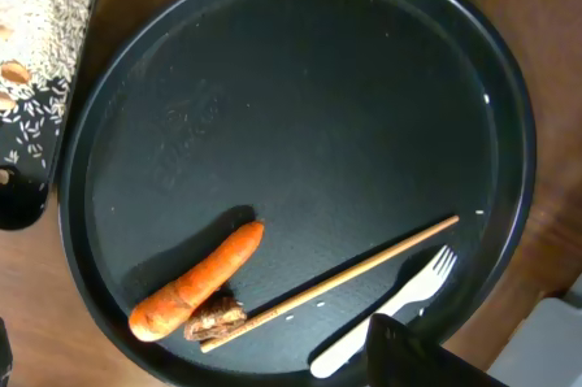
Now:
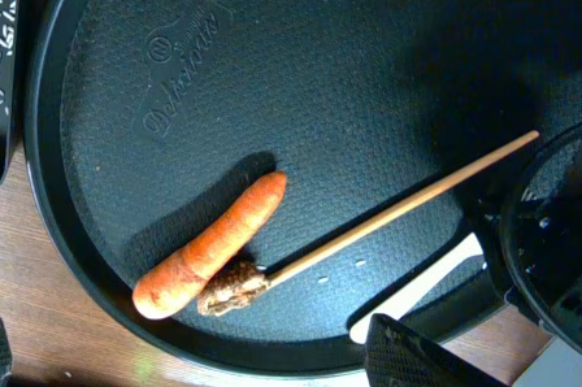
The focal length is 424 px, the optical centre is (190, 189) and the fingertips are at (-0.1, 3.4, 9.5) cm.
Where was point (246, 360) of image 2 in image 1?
out of view
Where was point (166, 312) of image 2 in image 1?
[158, 334]
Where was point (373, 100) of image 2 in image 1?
[334, 173]
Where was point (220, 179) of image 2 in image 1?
[210, 225]
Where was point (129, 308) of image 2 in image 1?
[124, 333]
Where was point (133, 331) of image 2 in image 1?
[125, 356]
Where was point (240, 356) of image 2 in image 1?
[216, 385]
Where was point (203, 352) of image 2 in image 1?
[184, 379]
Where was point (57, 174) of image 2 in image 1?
[79, 211]
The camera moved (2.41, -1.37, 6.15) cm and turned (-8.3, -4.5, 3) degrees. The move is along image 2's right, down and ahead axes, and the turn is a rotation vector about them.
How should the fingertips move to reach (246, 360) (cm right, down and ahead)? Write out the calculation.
Same point in image 1: out of view, so can't triangulate
Estimated depth ~ 32.8 cm
Right of the camera ~ 4.3 cm
Down from the camera ~ 13.4 cm
From the fingertips = (right, down, depth) - fingertips = (4.3, 13.4, 32.8) - (-0.1, 3.4, 9.5) = (4.4, 10.0, 23.3) cm
Would closing now pinch that exact spot? no
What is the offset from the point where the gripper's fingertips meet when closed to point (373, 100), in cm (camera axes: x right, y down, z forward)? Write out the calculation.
Same point in image 1: (334, 173)
Lens distortion: small
Without the rotation = (334, 173) rotated by (8.3, 4.5, -3) degrees = (372, 100)
Disparity in x = 372 - 373 = -1 px, too small to triangulate
Estimated depth ~ 25.2 cm
Right of the camera = (x - centre x) * depth / focal length = (373 - 190) * 25.2 / 424 = 10.9 cm
Down from the camera = (y - centre y) * depth / focal length = (100 - 189) * 25.2 / 424 = -5.3 cm
From the fingertips = (right, down, depth) - fingertips = (10.9, -5.3, 25.2) - (-0.1, 3.4, 9.5) = (11.0, -8.7, 15.7) cm
Would closing now pinch that exact spot? no
